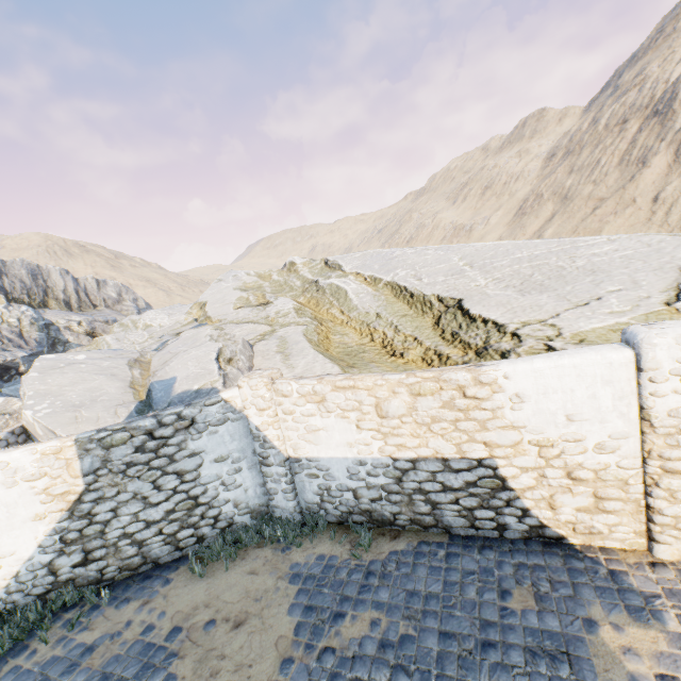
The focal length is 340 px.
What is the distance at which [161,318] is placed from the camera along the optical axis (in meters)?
17.2

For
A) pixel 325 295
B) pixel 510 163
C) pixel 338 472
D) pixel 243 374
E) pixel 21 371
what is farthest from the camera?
pixel 510 163

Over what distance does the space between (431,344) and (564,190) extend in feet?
166

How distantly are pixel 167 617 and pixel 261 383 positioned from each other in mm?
4019

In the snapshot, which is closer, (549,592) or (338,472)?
(549,592)

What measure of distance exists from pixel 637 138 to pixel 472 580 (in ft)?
179

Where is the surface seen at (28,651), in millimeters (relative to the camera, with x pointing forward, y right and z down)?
(5453, -5002, 4984)

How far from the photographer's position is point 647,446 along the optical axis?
14.9 feet

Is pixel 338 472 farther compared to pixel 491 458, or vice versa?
pixel 338 472

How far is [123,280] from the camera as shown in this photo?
61.0m

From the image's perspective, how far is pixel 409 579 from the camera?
5.29 metres

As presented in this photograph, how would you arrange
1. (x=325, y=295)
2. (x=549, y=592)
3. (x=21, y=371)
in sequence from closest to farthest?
(x=549, y=592)
(x=325, y=295)
(x=21, y=371)

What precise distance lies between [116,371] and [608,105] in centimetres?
7697

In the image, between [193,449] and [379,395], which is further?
[193,449]

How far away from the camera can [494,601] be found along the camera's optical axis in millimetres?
4680

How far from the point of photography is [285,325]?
37.9ft

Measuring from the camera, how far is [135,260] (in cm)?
7912

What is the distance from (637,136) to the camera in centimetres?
3991

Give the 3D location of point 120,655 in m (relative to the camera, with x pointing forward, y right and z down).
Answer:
(5.05, -3.26, 4.68)

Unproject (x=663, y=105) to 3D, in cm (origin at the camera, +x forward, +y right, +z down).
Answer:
(3891, 3690, -2681)

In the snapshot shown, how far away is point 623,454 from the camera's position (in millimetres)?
4758

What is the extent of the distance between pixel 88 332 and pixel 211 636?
21774mm

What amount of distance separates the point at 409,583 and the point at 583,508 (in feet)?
9.42
